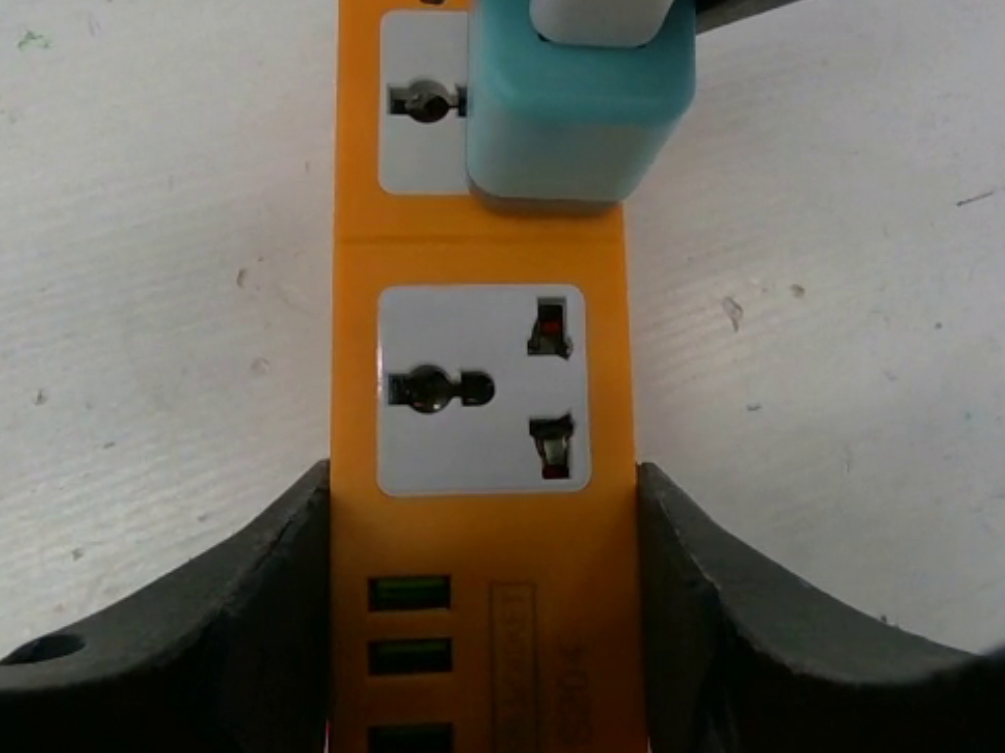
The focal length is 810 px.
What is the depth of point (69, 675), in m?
0.064
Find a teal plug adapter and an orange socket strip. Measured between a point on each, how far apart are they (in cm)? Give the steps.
Teal plug adapter: at (567, 123), depth ~ 9.1 cm
Orange socket strip: at (518, 743), depth ~ 12.0 cm
Offset across the image ~ 8.4 cm
Depth offset = 12.0 - 9.1 = 2.9 cm
Distance = sqrt(offset across the image**2 + depth offset**2) = sqrt(8.4**2 + 2.9**2) = 8.9 cm
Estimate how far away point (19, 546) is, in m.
0.149
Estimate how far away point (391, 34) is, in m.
0.132
